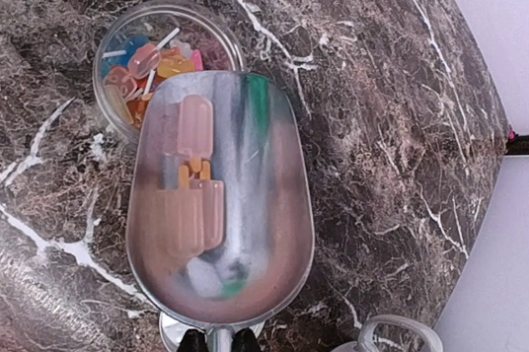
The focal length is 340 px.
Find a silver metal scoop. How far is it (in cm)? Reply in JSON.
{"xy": [222, 283], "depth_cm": 10.1}
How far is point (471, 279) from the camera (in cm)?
41.6
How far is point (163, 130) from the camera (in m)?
0.13
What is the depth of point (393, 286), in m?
0.32
